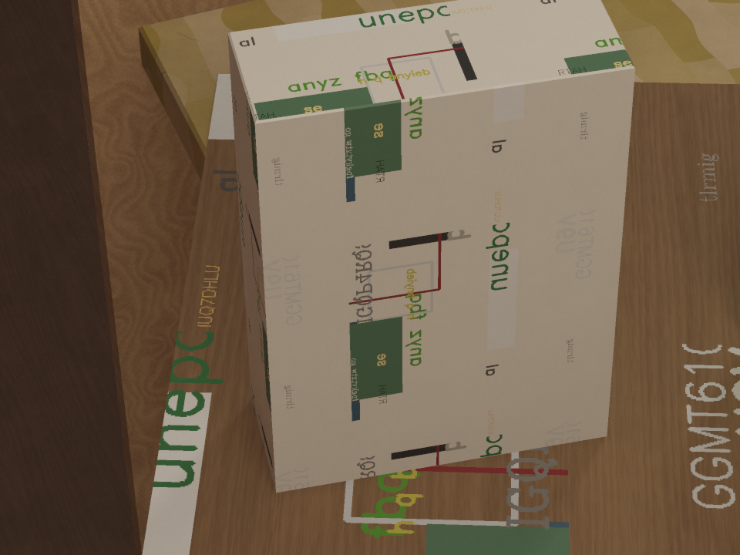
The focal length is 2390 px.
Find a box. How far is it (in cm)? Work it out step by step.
Location: (430, 231)
Edge pixels: (242, 254), (622, 229)
Apparent span = √((622 − 242)² + (254 − 229)²) = 381 px
Actual span ≈ 16.1 cm
Distance from the camera = focal length × actual span / apparent span = 2390 × 16.1 / 381 = 101.0 cm
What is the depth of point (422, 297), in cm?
98.6
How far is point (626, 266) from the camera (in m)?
1.15
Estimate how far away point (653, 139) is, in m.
1.23
